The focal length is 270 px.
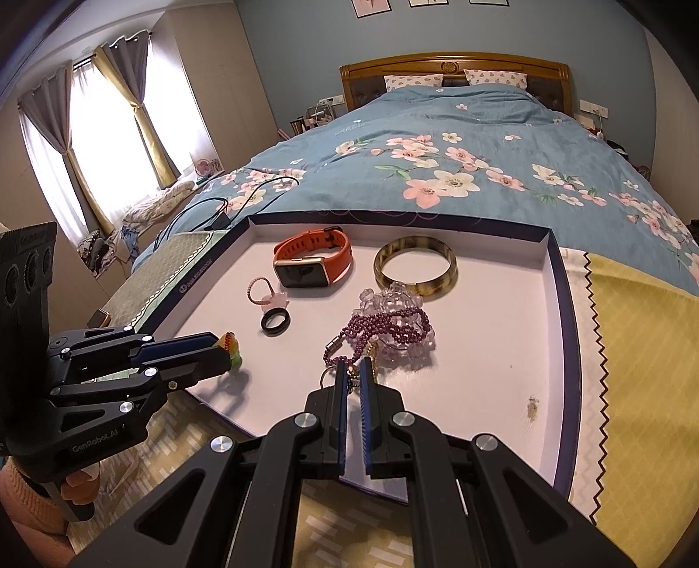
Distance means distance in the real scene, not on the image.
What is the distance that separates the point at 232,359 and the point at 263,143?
2836mm

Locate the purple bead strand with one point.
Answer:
(369, 321)

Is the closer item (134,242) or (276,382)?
(276,382)

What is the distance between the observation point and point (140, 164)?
5.252 feet

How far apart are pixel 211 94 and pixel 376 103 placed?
5.004 feet

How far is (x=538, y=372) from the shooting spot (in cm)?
12.0

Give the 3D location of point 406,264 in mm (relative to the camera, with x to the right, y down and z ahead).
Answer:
(43, -29, 203)

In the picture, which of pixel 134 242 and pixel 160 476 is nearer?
pixel 160 476

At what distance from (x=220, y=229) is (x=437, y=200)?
1.782 feet

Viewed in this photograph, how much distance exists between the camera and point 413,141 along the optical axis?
59.8 centimetres

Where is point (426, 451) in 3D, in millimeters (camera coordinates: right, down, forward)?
(21, 41, 65)

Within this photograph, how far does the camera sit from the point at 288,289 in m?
0.215

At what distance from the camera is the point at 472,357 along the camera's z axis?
139 mm

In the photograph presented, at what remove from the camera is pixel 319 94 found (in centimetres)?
192.2

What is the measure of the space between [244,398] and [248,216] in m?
0.206

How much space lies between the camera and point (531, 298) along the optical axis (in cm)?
15.4

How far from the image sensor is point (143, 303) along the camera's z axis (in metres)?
0.271

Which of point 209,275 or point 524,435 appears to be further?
point 209,275
